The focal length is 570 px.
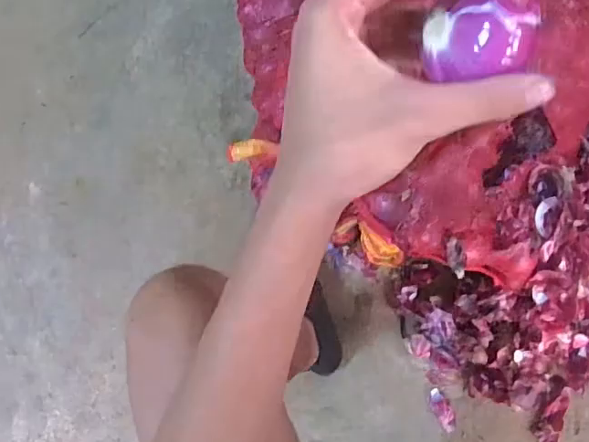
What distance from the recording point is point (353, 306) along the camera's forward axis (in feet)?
2.763

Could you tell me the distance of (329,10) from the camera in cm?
25.3

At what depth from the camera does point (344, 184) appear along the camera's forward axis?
0.262 meters

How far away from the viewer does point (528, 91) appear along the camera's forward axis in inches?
9.36

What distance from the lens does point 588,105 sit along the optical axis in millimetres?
749

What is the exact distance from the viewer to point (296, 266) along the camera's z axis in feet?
0.907

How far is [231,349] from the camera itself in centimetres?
28.0

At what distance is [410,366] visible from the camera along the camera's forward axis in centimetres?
79.6

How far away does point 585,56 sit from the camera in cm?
69.7
